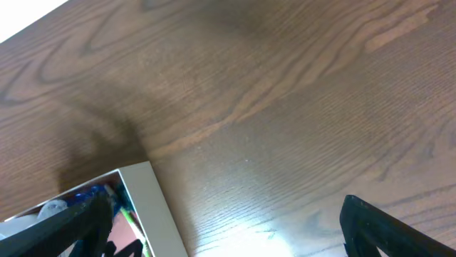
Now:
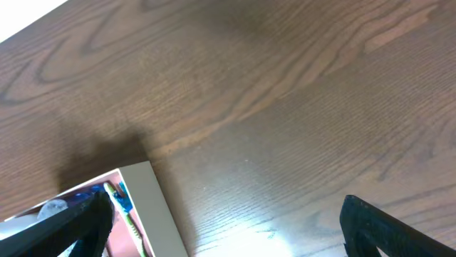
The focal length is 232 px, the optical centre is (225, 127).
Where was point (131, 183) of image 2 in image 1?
[131, 183]
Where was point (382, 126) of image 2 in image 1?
[383, 126]
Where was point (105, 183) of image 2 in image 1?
[105, 183]
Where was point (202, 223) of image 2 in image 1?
[202, 224]
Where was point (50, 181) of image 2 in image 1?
[50, 181]
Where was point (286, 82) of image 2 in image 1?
[286, 82]
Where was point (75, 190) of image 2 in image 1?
[76, 190]
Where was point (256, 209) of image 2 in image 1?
[256, 209]
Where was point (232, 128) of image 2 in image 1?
[232, 129]
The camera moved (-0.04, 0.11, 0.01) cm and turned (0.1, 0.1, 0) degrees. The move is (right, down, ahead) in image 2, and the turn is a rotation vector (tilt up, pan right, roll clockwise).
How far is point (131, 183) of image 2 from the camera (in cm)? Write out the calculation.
In image 1: (131, 183)
Lens distortion: small
Without the rotation = (131, 183) rotated by (-0.1, -0.1, 0) degrees = (130, 183)
Disparity in x = 130 - 131 = -1 px, too small to triangulate
Depth by eye ≈ 32.1 cm
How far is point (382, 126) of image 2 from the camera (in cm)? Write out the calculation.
In image 1: (383, 126)
Lens distortion: small
Without the rotation = (383, 126) rotated by (-0.1, -0.1, 0) degrees = (382, 126)
Disparity in x = 382 - 382 = 0 px, too small to triangulate
Depth by eye ≈ 34.6 cm
